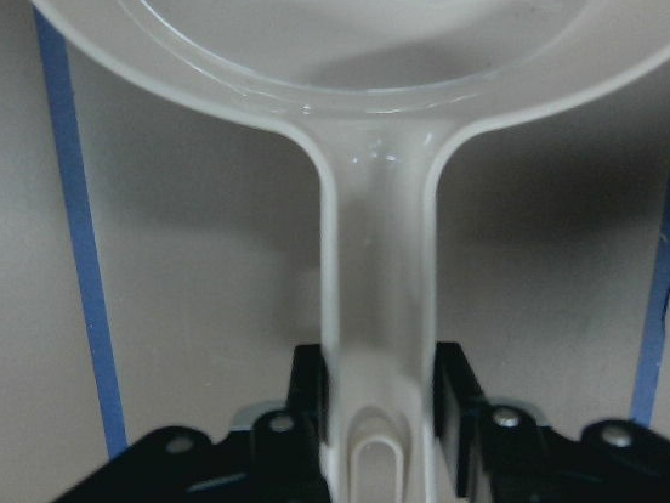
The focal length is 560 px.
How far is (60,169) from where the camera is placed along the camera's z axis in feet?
0.732

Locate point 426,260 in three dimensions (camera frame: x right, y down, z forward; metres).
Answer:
(0.025, 0.003, 0.155)

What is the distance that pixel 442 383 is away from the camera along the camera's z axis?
13.8 cm

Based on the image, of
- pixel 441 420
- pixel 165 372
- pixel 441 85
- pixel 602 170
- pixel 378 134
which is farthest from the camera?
pixel 165 372

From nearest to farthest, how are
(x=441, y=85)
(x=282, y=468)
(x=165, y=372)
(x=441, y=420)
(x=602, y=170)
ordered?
(x=282, y=468) < (x=441, y=420) < (x=441, y=85) < (x=602, y=170) < (x=165, y=372)

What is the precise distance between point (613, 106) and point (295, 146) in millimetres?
123

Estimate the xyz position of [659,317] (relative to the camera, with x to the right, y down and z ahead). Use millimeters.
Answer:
(135, 28, 234)

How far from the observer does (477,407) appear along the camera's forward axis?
11.6cm

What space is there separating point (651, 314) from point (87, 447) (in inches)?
9.86

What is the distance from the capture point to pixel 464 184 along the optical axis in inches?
8.71

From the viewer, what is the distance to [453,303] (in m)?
0.232

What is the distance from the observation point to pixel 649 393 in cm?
24.2

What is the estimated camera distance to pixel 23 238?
22.9cm

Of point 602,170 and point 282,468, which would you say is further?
point 602,170

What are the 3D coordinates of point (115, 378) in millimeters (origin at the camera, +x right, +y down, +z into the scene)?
(-95, 55, 242)

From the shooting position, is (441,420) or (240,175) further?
(240,175)

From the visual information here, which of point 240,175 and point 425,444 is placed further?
point 240,175

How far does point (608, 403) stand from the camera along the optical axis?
9.52 inches

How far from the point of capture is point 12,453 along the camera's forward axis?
0.250 metres

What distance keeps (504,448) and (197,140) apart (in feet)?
0.546

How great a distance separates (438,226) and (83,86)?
14.8 cm

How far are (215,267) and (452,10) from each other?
0.430 feet

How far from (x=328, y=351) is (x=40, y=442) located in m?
0.171
